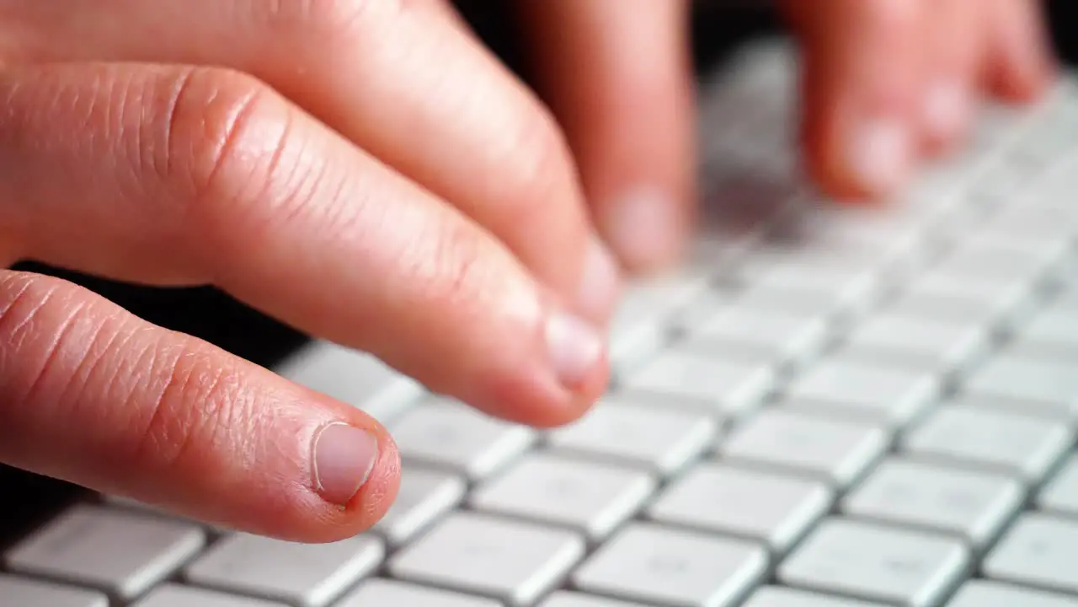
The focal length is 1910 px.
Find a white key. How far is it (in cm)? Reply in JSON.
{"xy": [287, 568], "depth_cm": 18.6}
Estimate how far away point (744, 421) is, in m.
0.217
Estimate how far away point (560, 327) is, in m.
0.205
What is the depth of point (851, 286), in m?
0.252
